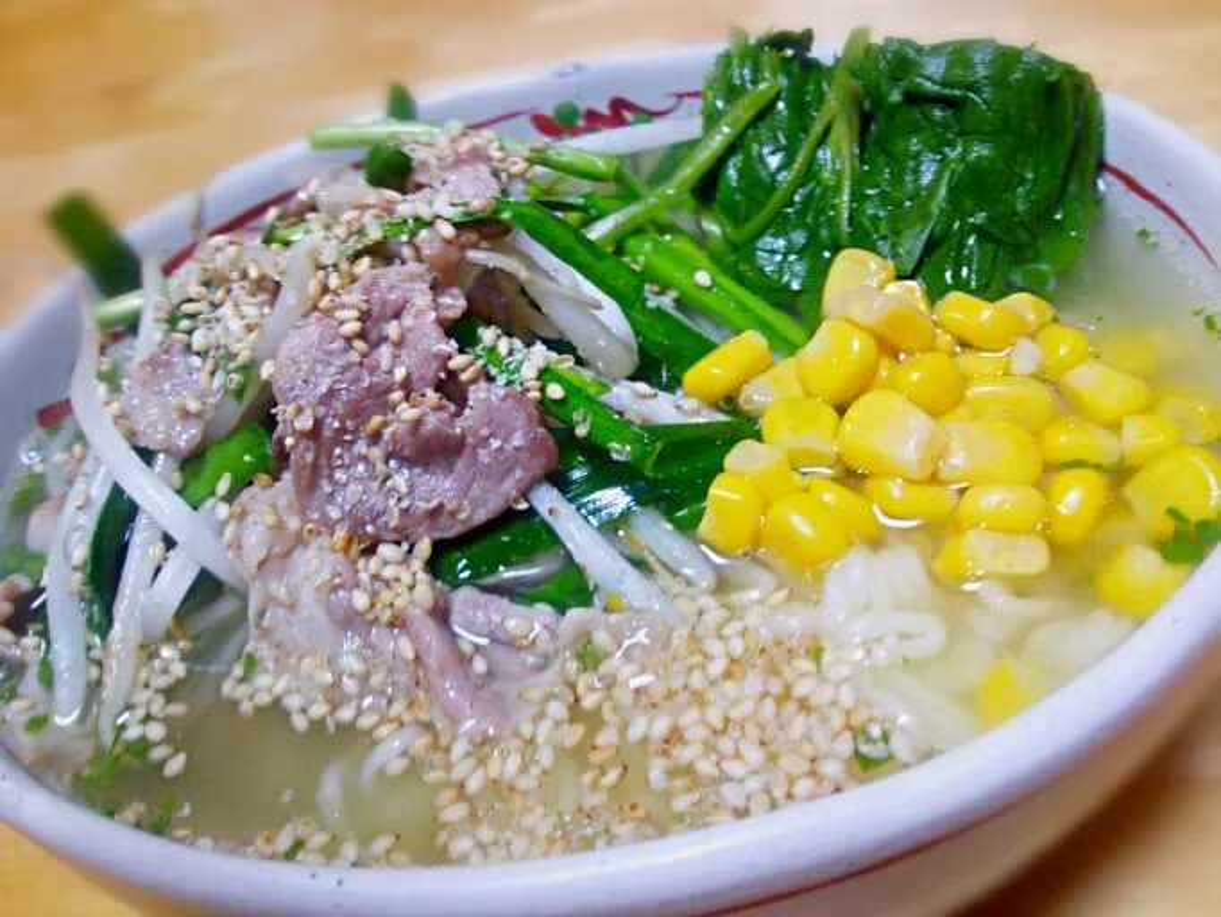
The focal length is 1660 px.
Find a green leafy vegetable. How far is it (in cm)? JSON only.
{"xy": [906, 162], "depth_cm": 20.1}
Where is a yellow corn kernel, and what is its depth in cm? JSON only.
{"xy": [890, 437], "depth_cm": 17.8}
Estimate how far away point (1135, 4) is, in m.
0.249
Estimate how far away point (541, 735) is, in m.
0.166
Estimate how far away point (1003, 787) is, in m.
0.139
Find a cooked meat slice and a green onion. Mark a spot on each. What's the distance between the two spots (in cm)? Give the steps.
Cooked meat slice: at (401, 421), depth ≈ 17.5 cm
Green onion: at (611, 283), depth ≈ 19.0 cm
Gap in the image plane ≈ 2.7 cm
Depth gap = 19.0 − 17.5 = 1.5 cm
Total distance = √(gap in the image plane² + depth gap²) = √(2.7² + 1.5²) = 3.1 cm
